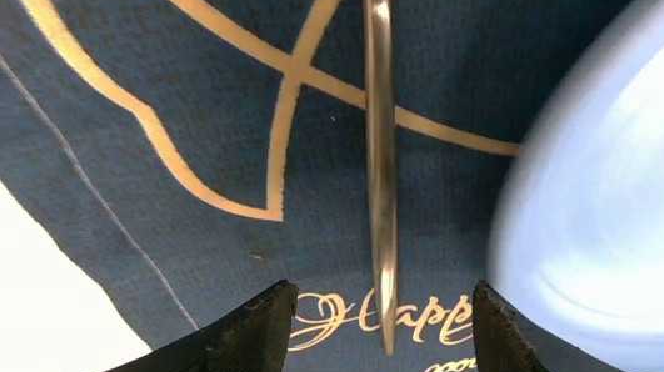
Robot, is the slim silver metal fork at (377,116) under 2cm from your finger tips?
No.
